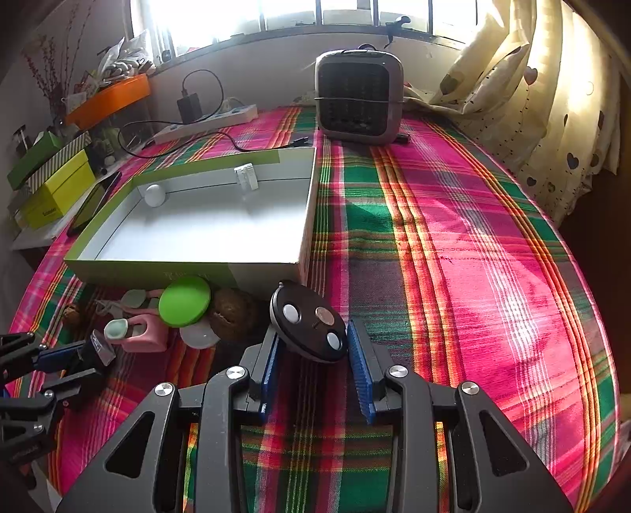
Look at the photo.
Query: Jaw opening for the black round disc?
[A] 4 centimeters [B] 6 centimeters
Result: A
Query: Please tell me whether the black round disc or the plaid tabletop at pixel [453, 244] is farther from the camera.
[A] the plaid tabletop [B] the black round disc
Result: A
Query: Compute the depth of the small heater in camera coordinates.
[A] 16 centimeters [B] 24 centimeters
Result: B
